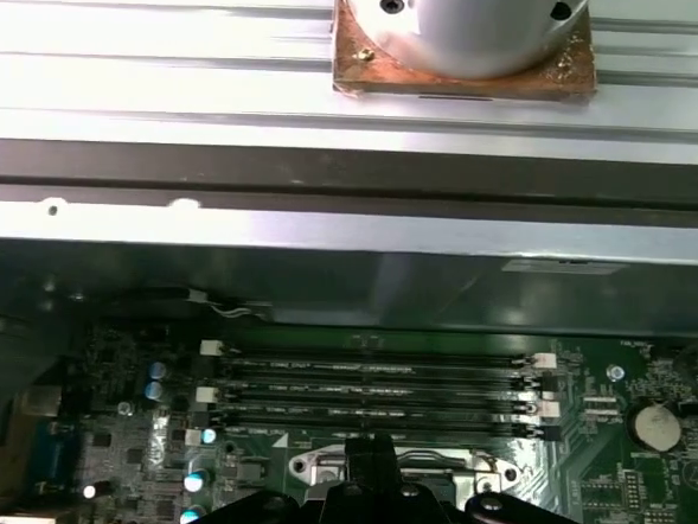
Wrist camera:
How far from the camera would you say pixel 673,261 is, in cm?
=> 8.0
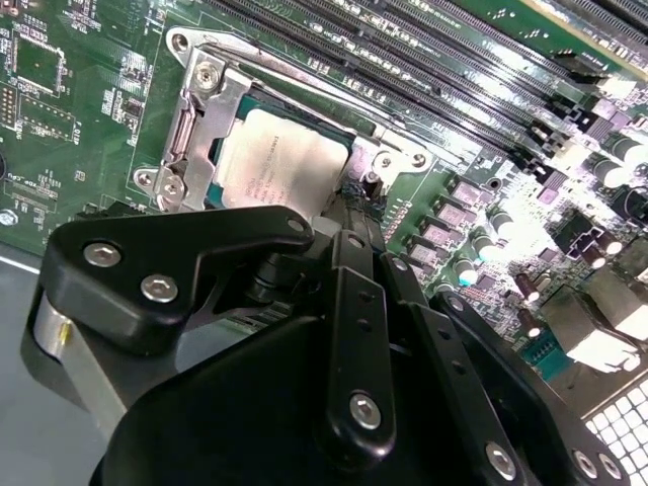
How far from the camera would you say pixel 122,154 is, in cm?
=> 15.8
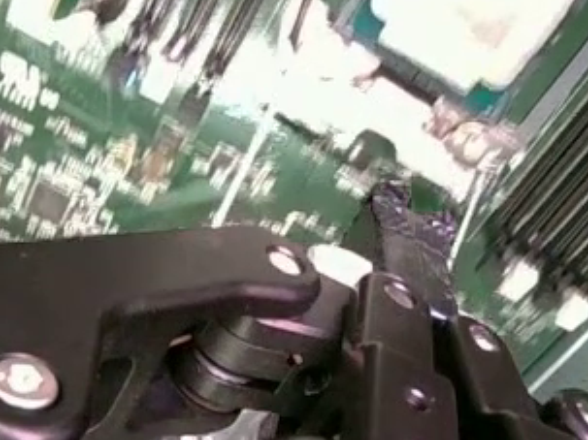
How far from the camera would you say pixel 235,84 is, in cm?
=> 21.9
